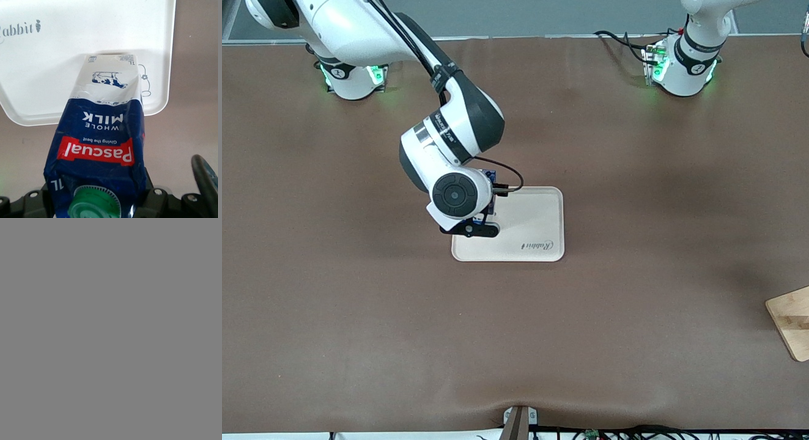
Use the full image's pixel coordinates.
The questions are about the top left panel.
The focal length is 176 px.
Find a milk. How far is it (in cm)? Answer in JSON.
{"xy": [100, 150], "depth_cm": 11.2}
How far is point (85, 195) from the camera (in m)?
0.097
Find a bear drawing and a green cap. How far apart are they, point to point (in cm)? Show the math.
Bear drawing: at (144, 81), depth ≈ 30.7 cm
Green cap: at (95, 203), depth ≈ 9.4 cm
Difference in the image plane ≈ 11.8 cm
Depth difference = 30.7 - 9.4 = 21.3 cm
Distance = √(difference in the image plane² + depth difference²) = √(11.8² + 21.3²) = 24.4 cm
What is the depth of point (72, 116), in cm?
13.6
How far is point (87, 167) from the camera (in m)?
0.102
